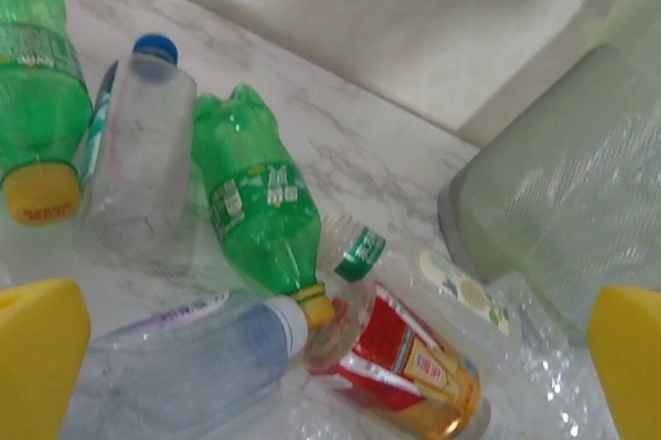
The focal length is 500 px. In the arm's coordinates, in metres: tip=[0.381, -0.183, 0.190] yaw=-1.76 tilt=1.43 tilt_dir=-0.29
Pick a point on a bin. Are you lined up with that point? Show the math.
Bin: at (605, 195)
Going straight down, the gripper lands: below the picture
Gap right in the picture ≈ 0.270 m
Gap up in the picture ≈ 0.221 m
Picture right, in the arm's axes = (cos(yaw), sin(yaw)) = (cos(-1.76), sin(-1.76)) = (-0.188, -0.982)
Picture up, in the arm's axes = (-sin(yaw), cos(yaw)) = (0.982, -0.188)
Move = gap right · picture right + gap up · picture up = 0.270 · (-0.188, -0.982) + 0.221 · (0.982, -0.188) = (0.166, -0.307) m
New position = tip + move = (0.381, -0.183) + (0.166, -0.307) = (0.547, -0.490) m
Length of the move = √(0.166² + (-0.307)²) = 0.349 m
Lined up (within 0.02 m)? 0.349 ≥ 0.02, so no
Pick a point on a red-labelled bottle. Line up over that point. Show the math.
Red-labelled bottle: at (405, 360)
Going straight down, the gripper lands: below the picture
Gap right in the picture ≈ 0.134 m
Gap up in the picture ≈ 0.085 m
Picture right, in the arm's axes = (cos(yaw), sin(yaw)) = (cos(-1.76), sin(-1.76)) = (-0.188, -0.982)
Picture up, in the arm's axes = (-sin(yaw), cos(yaw)) = (0.982, -0.188)
Move = gap right · picture right + gap up · picture up = 0.134 · (-0.188, -0.982) + 0.085 · (0.982, -0.188) = (0.058, -0.148) m
New position = tip + move = (0.381, -0.183) + (0.058, -0.148) = (0.439, -0.331) m
Length of the move = √(0.058² + (-0.148)²) = 0.159 m
Lined up to begin with (within 0.02 m)? 0.159 ≥ 0.02, so no
